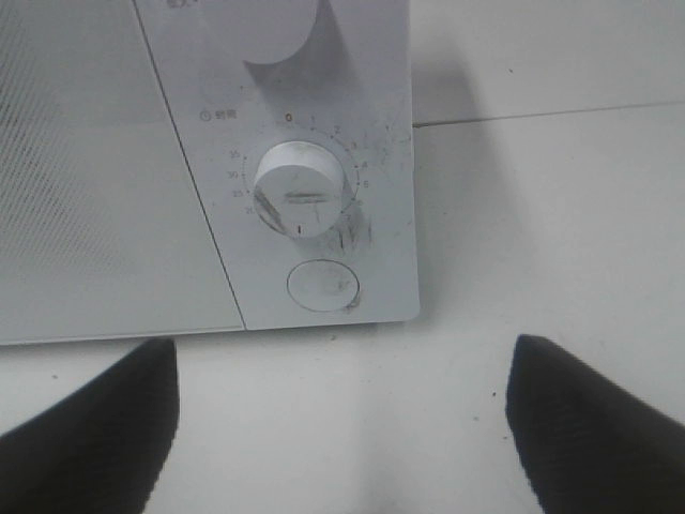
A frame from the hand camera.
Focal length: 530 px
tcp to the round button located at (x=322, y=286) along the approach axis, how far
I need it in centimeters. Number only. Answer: 13.4
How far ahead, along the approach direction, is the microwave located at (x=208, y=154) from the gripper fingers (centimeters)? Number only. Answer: 11.6
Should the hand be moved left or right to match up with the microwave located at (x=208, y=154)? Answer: left
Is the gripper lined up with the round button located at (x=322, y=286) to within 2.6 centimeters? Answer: No
